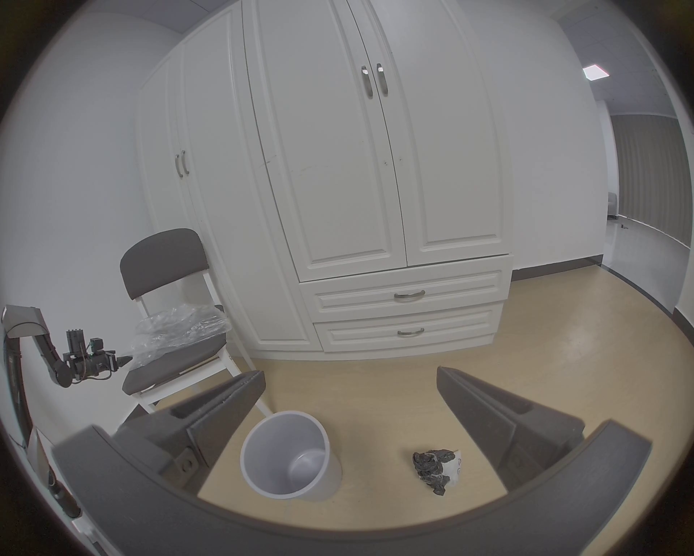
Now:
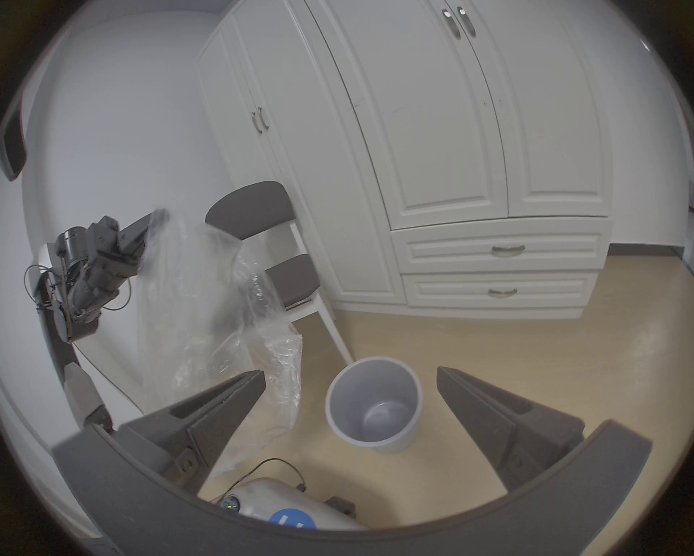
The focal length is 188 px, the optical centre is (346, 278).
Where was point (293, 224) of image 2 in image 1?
[206, 273]
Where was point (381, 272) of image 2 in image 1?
[294, 321]
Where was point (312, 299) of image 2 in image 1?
[219, 356]
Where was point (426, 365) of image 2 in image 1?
[344, 408]
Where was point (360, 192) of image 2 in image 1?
[269, 246]
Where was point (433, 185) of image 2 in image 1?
[336, 240]
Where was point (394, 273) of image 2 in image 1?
[306, 322]
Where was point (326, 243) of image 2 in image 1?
[240, 293]
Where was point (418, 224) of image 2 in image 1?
[324, 276]
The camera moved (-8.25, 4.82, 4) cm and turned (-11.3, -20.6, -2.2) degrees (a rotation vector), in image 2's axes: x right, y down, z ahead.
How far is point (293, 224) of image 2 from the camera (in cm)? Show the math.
Match in image 1: (206, 273)
Lens distortion: too large to triangulate
Depth ≈ 79.1 cm
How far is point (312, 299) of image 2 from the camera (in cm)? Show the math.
Match in image 1: (219, 356)
Lens distortion: too large to triangulate
Depth ≈ 54.3 cm
